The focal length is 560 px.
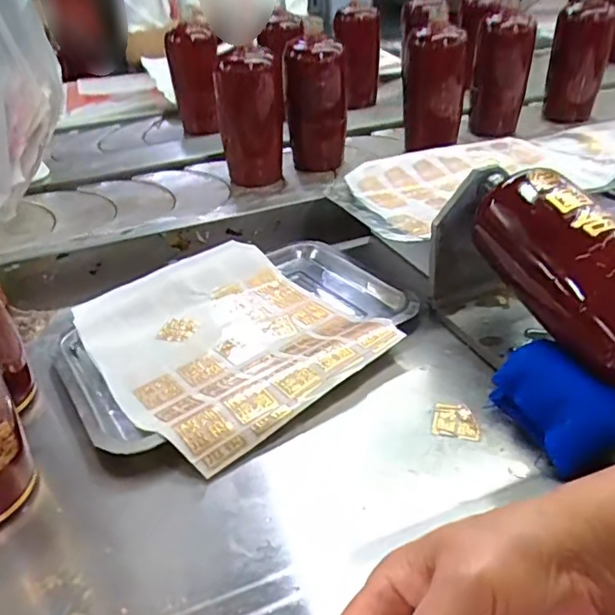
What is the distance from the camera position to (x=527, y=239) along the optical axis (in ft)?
1.340

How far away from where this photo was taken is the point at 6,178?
0.408 meters

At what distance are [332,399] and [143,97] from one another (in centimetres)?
112.8

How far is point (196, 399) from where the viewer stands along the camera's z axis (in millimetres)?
443

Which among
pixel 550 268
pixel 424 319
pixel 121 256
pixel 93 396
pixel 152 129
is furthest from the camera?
pixel 152 129

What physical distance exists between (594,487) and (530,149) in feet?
2.044

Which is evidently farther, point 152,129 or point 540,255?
point 152,129

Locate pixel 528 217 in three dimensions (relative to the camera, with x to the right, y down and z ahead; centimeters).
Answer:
(16.3, -6.6, 41.0)

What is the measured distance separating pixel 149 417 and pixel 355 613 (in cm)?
24.8

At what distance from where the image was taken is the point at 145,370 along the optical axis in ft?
1.626

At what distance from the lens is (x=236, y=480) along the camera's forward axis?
37.5cm

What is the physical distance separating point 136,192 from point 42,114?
0.358 metres

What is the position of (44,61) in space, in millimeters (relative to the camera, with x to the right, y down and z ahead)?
(-209, -195, 441)

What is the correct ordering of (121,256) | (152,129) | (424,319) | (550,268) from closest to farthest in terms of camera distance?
(550,268) → (424,319) → (121,256) → (152,129)

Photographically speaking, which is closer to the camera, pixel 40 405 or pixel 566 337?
pixel 566 337

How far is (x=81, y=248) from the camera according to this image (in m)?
0.620

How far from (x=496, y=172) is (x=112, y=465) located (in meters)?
0.385

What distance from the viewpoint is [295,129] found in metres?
0.840

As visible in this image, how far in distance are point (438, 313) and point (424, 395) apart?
4.70 inches

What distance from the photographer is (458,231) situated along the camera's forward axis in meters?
0.490

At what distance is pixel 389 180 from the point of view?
69.0 cm

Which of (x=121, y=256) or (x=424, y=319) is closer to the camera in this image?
(x=424, y=319)

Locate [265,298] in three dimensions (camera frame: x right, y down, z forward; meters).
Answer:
(-0.044, -0.009, 0.577)
